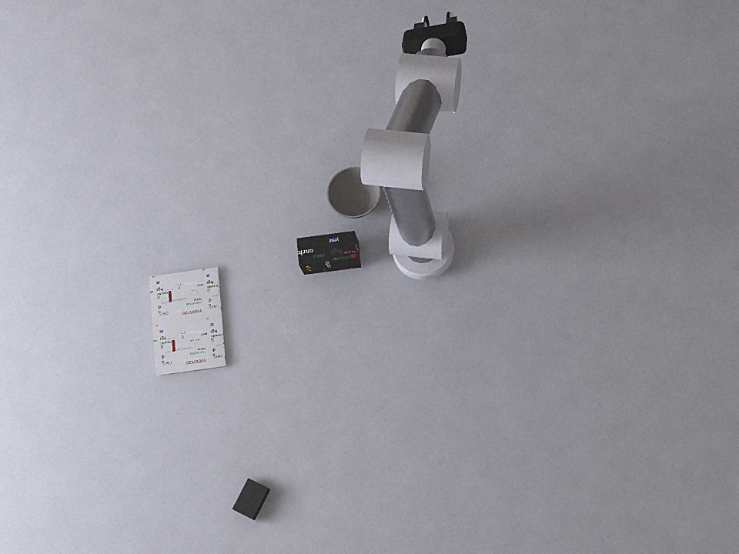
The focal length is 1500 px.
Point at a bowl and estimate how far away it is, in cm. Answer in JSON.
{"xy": [352, 194], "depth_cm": 333.9}
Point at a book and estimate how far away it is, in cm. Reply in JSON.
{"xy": [187, 322], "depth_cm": 329.2}
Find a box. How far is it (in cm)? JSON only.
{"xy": [329, 252], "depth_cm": 323.1}
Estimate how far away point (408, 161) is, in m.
2.676
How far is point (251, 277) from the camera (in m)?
3.314
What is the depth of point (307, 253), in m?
3.236
